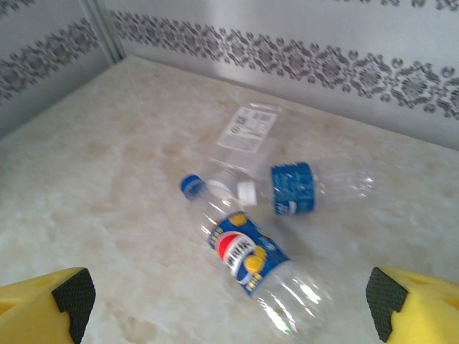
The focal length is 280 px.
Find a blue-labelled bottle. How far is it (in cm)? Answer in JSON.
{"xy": [294, 301], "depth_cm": 26.7}
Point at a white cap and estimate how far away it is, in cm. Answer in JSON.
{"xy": [246, 188], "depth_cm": 34.9}
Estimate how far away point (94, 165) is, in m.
0.48
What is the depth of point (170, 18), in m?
0.57
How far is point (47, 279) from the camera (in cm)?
8.1
